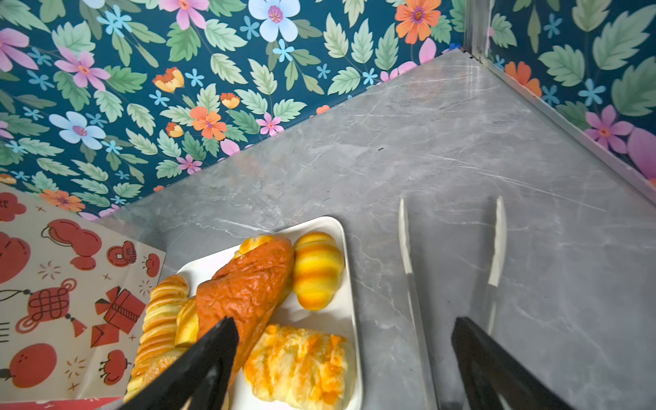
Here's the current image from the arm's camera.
distance from fingertips to the orange-brown triangular pastry at 248,287 ... 15.7 cm
